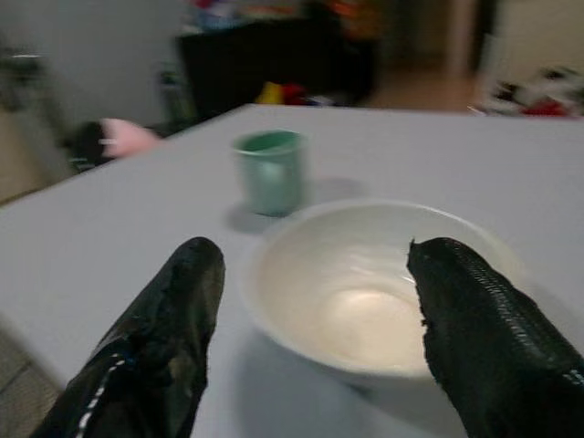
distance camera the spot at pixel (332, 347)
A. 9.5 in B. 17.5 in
A. 9.5 in
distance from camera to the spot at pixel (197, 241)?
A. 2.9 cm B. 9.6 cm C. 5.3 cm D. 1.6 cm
B. 9.6 cm
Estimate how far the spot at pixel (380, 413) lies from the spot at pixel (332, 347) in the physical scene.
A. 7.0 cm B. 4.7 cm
B. 4.7 cm
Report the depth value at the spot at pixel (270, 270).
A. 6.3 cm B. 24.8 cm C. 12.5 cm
B. 24.8 cm
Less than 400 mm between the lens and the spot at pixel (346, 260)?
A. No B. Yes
B. Yes
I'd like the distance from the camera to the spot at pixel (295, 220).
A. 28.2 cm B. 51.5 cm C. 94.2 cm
A. 28.2 cm
